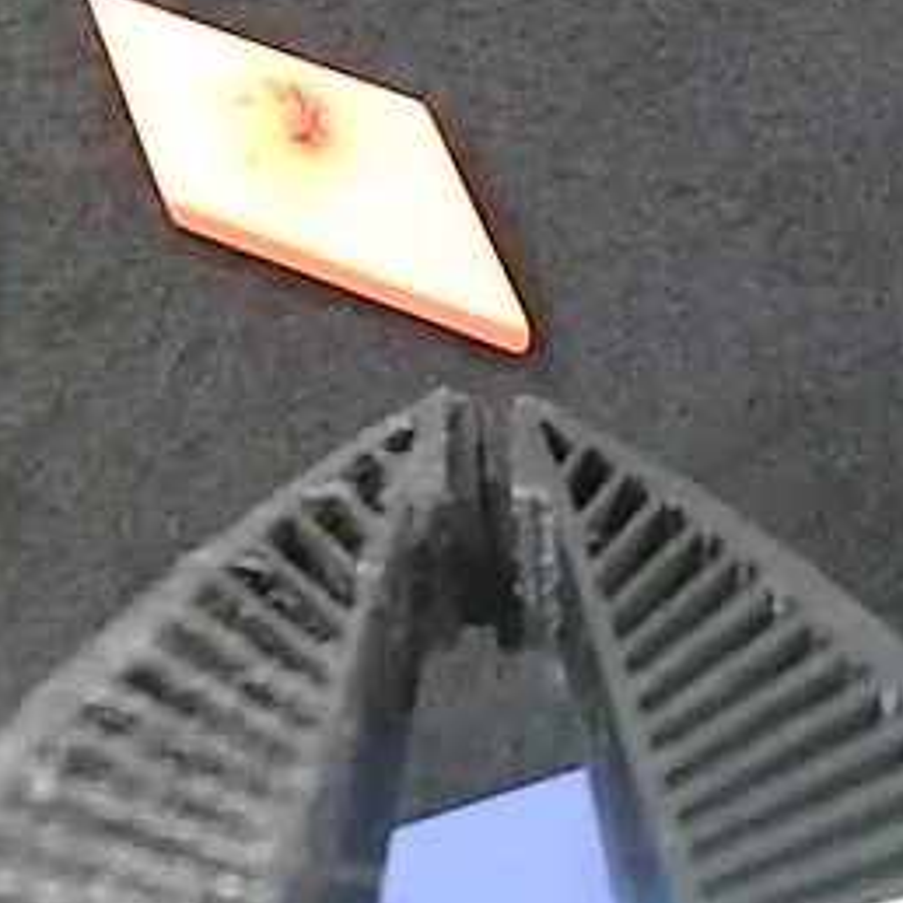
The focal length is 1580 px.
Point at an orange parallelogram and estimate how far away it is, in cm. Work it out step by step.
Pixel: (306, 162)
Endpoints: (274, 261), (346, 75)
Size in pixels = √((346 − 274)² + (261 − 75)²) = 199 px
Physical size ≈ 2.6 cm
Distance = focal length × physical size ÷ size in pixels = 1580 × 2.6 ÷ 199 = 20.6 cm
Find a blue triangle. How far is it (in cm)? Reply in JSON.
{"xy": [516, 890], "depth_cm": 16.1}
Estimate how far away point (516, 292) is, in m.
0.203
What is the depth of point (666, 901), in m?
0.087
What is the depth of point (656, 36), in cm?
22.4
